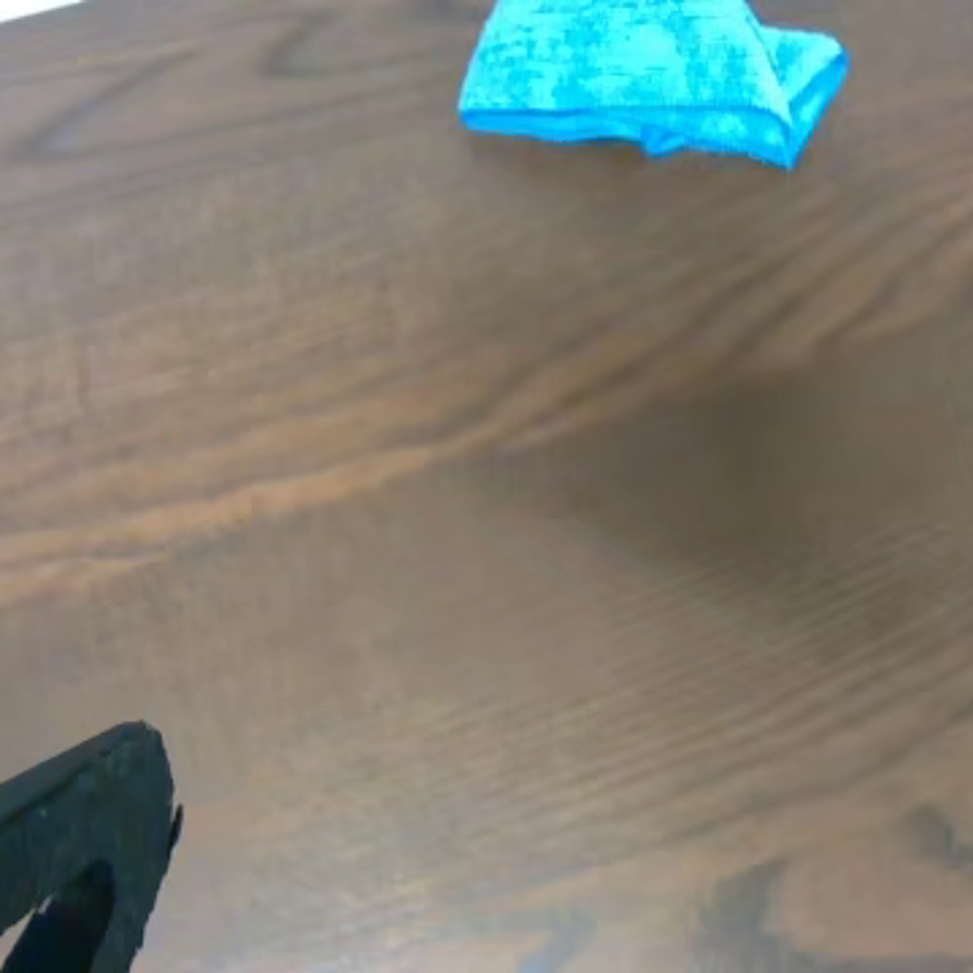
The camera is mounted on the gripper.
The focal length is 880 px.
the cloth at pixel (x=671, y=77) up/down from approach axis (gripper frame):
up: 3 inches
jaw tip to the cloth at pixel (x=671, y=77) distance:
14 inches
